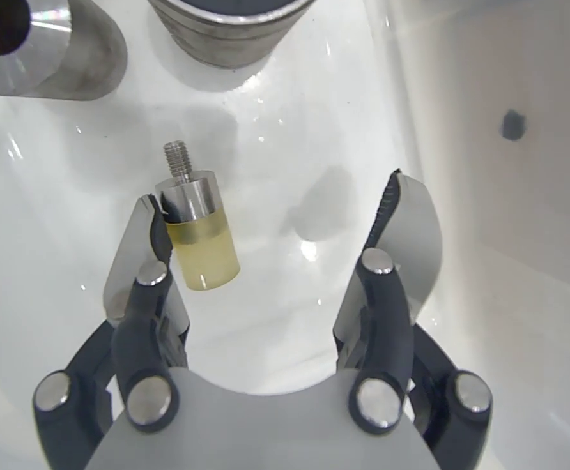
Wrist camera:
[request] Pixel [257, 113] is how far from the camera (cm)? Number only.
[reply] 12.7
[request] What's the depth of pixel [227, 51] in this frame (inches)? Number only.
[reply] 3.1
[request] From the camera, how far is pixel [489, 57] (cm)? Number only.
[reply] 9.3
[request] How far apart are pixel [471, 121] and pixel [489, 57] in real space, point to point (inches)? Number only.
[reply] 1.0
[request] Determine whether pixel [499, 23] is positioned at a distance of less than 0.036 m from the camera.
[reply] no
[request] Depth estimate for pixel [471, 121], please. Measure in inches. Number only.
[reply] 4.5
